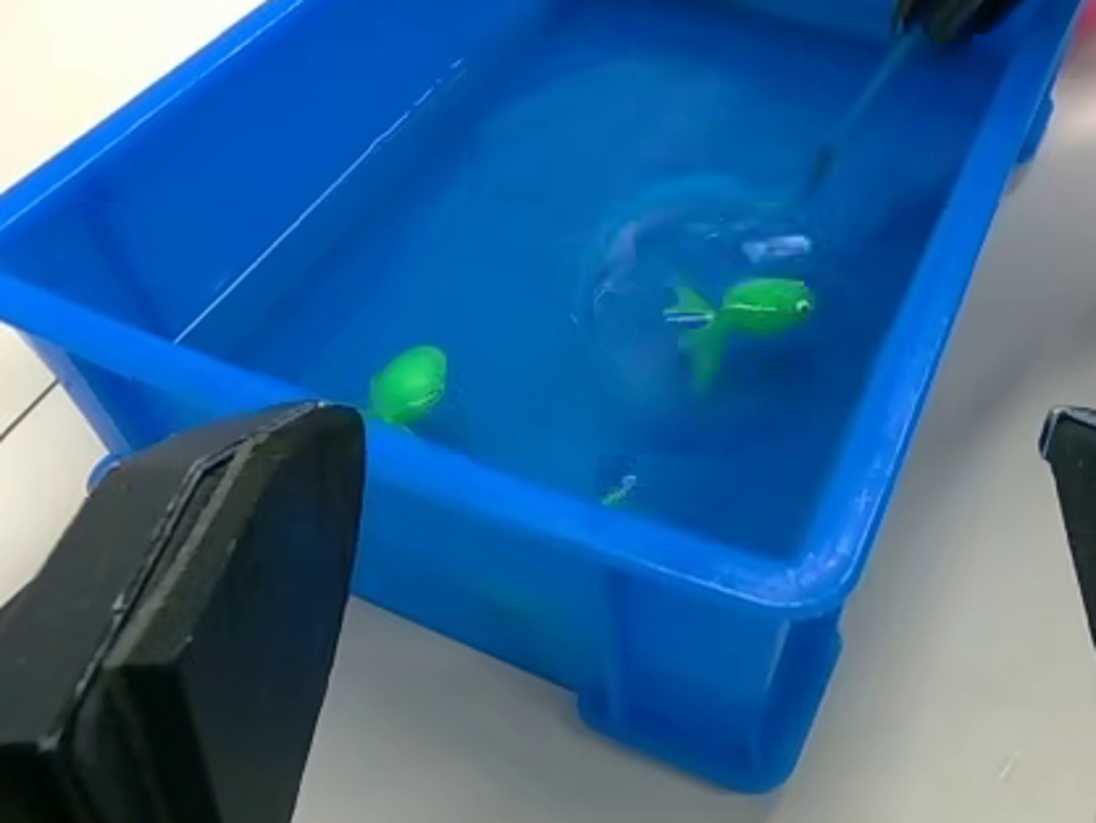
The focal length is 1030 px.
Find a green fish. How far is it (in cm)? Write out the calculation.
Location: (406, 390)
Opposite edges: (371, 387), (445, 387)
Apparent span = 445 - 371 = 74 px
Real span ~ 1.7 cm
Depth = focal length * real span / apparent span = 1030 * 1.7 / 74 = 23.7 cm
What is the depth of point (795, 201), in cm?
29.5
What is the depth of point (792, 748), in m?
0.196
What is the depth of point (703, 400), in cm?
24.8
